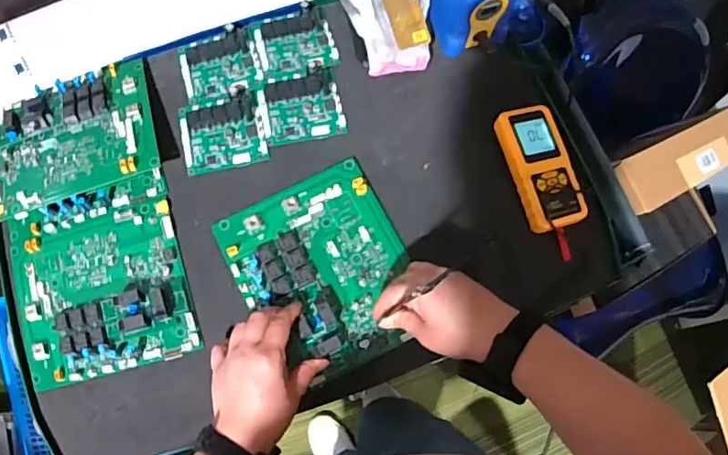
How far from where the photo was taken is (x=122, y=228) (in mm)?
575

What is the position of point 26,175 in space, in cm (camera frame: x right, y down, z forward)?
(-37.7, -6.0, 54.7)

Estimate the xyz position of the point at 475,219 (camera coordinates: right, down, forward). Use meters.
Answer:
(0.125, -0.008, 0.619)

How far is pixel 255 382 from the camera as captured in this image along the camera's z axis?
46.0 centimetres

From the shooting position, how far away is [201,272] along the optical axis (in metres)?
0.568

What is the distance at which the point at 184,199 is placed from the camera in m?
0.598

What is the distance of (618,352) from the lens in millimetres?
1300

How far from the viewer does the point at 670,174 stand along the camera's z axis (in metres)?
0.736

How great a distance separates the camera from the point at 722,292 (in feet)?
3.558

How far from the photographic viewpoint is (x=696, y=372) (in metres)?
1.543

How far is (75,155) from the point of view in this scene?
560 millimetres

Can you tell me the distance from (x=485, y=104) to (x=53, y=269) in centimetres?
53.5

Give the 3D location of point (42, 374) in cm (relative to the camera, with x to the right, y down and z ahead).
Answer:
(-34.3, 16.0, 51.9)
